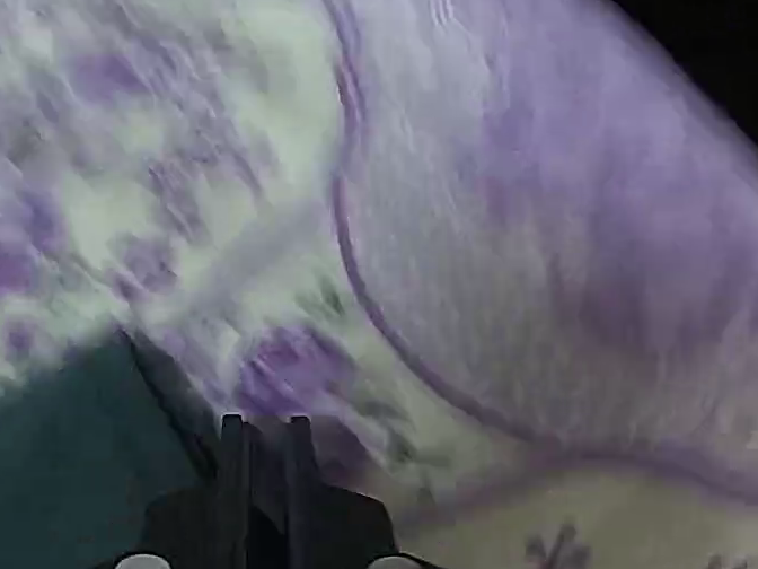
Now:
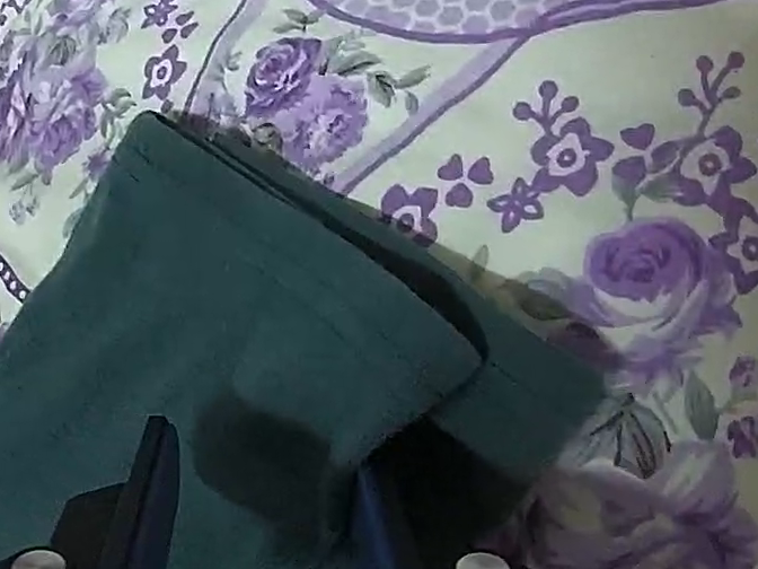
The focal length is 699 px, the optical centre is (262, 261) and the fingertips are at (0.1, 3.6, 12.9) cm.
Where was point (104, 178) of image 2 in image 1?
[38, 387]
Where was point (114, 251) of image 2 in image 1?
[25, 493]
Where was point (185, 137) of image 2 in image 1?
[148, 386]
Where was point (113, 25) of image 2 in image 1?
[95, 150]
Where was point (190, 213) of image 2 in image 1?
[128, 493]
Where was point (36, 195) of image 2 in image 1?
out of view
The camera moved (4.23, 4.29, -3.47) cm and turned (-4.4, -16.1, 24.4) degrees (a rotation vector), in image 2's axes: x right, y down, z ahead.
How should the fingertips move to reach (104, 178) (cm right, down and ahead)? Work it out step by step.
Same point in image 1: (38, 387)
Lens distortion: small
With the camera's turn undone = (38, 387) rotated by (4.4, 16.1, -24.4) degrees = (294, 367)
Shift in x = 294 - 104 = 190 px
Pixels from centre = 294 - 262 = 32 px
Depth = (focal length · move right - pixels from centre · move ahead) / shift = (699 · 4.23 - 32 · (-3.47)) / 190 = (2956.77 - (-111.04)) / 190 = 3067.81 / 190 = 16.1 cm
Right of the camera ≈ -3.8 cm
Down from the camera ≈ -2.0 cm
From the fingertips = (right, down, depth) - fingertips = (-3.8, -2.0, 16.1) - (0.1, 3.6, 12.9) = (-3.9, -5.6, 3.2) cm
Between the fingers? no
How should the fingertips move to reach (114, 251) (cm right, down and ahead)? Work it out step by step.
Same point in image 1: (25, 493)
Lens distortion: too large to triangulate
Depth by eye ≈ 16.1 cm
Right of the camera = (x - centre x) · depth / focal length = (114 - 262) · 16.1 / 699 = -3.4 cm
Down from the camera = (y - centre y) · depth / focal length = (251 - 261) · 16.1 / 699 = -0.2 cm
From the fingertips = (right, down, depth) - fingertips = (-3.4, -0.2, 16.1) - (0.1, 3.6, 12.9) = (-3.5, -3.8, 3.2) cm
Between the fingers? no
